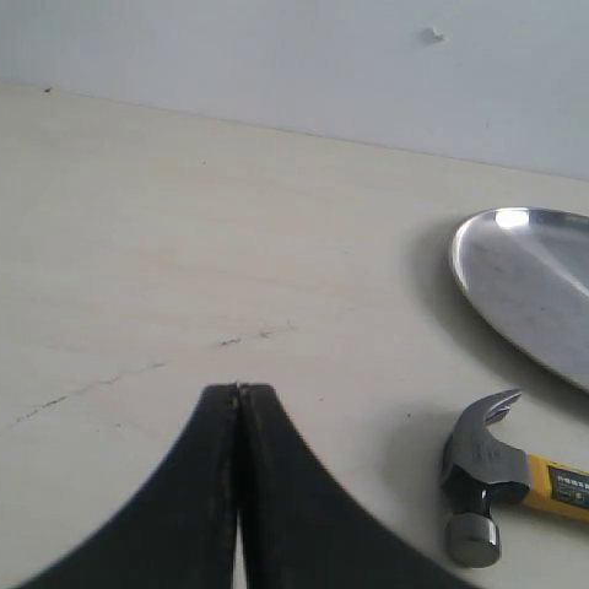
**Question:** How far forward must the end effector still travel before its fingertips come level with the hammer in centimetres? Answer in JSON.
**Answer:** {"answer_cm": 14.2}

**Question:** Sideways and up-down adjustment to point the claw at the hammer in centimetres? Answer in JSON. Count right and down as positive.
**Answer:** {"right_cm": 12.0, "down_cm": 12.4}

